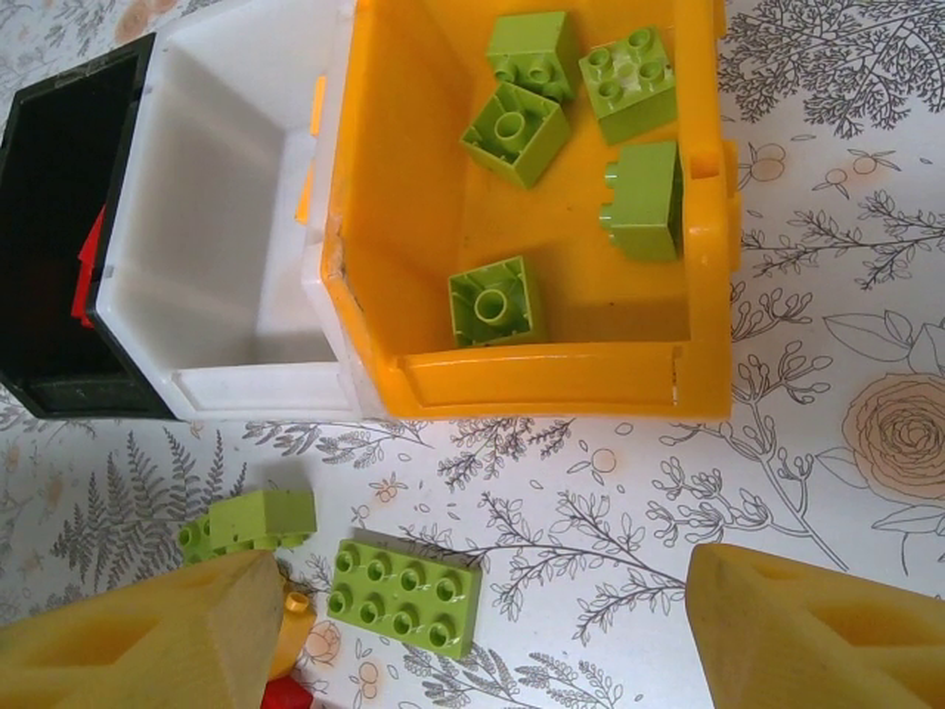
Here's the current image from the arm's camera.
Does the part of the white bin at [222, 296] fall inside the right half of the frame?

no

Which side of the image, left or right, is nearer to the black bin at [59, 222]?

left

